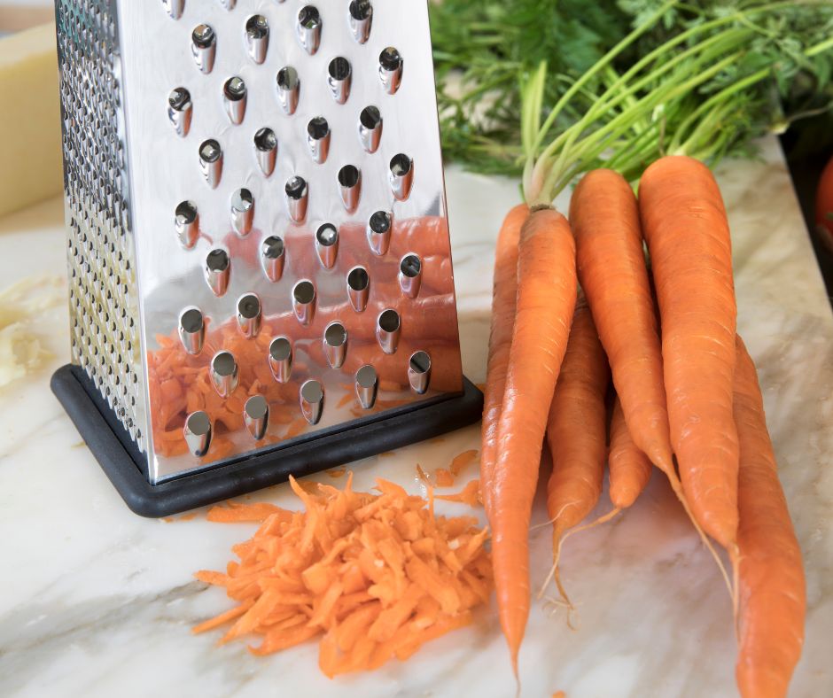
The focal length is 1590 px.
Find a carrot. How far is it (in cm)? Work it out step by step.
Position in the image: (528, 407)
Opposite edges: (514, 669), (549, 208)
Size in the image = √((549 − 514)² + (669 − 208)²) = 462 px
True size ≈ 15.3 cm
Depth = focal length × true size ÷ size in the image = 1590 × 15.3 ÷ 462 = 52.7 cm
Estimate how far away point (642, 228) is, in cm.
60.2
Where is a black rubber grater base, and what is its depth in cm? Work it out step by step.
Position in the image: (249, 467)
Opposite edges: (93, 453), (479, 417)
Size in the image = √((479 − 93)² + (453 − 417)²) = 388 px
True size ≈ 13.0 cm
Depth = focal length × true size ÷ size in the image = 1590 × 13.0 ÷ 388 = 53.3 cm
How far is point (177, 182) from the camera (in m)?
0.48
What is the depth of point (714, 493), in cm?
47.8
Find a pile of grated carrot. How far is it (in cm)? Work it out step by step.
Position in the image: (350, 574)
Opposite edges: (201, 579), (488, 569)
Size in the image = √((488 − 201)² + (579 − 569)²) = 287 px
True size ≈ 8.5 cm
Depth = focal length × true size ÷ size in the image = 1590 × 8.5 ÷ 287 = 47.1 cm
